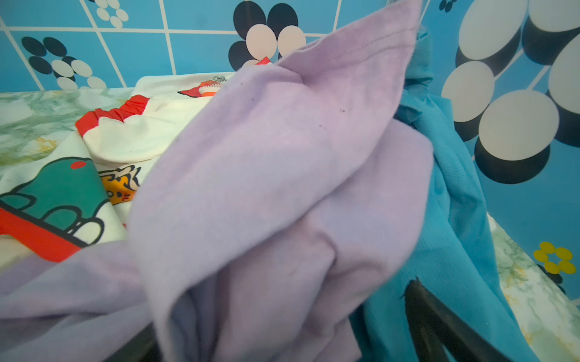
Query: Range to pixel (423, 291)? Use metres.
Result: 0.084 metres
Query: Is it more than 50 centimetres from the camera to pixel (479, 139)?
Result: Nope
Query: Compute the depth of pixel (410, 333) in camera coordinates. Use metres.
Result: 0.086 metres
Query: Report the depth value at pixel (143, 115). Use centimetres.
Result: 24.4 centimetres
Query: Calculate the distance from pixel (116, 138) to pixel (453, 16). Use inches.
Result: 18.2 inches
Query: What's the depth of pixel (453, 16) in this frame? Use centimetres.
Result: 29.9 centimetres
